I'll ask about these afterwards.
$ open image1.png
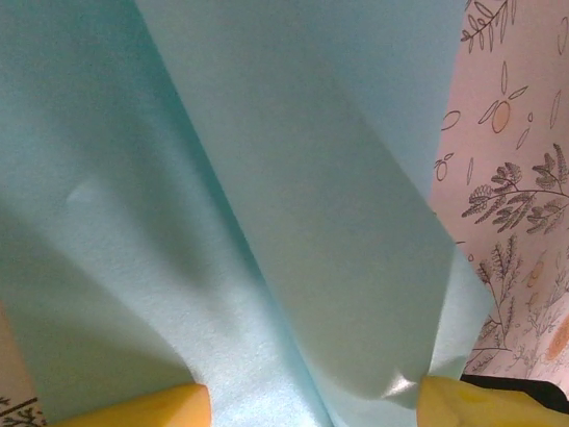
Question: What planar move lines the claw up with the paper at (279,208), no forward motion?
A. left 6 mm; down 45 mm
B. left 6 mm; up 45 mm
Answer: B

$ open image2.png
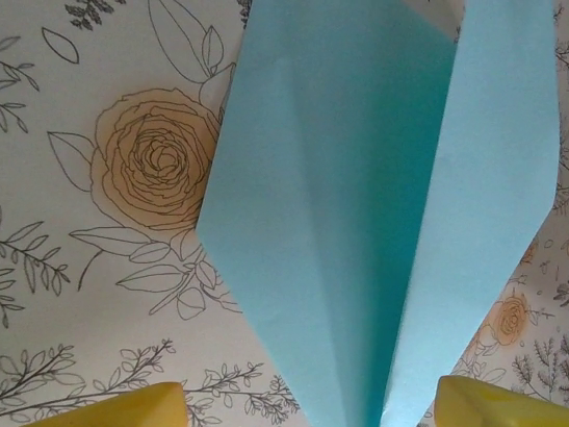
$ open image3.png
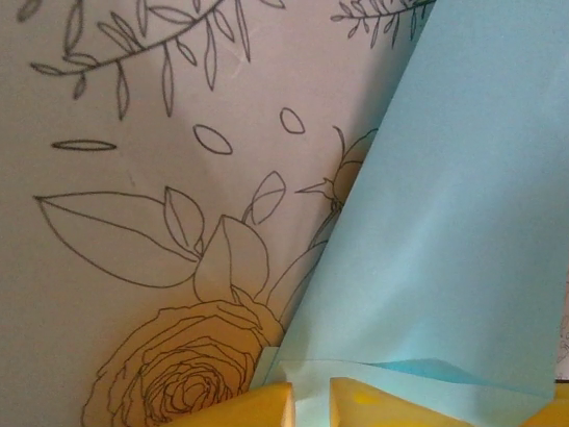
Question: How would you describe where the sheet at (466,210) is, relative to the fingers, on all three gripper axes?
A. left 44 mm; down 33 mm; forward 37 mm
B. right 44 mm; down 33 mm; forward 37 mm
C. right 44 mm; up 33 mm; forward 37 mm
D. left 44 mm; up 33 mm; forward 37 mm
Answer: C

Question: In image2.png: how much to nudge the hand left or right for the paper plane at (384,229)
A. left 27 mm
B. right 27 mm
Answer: B

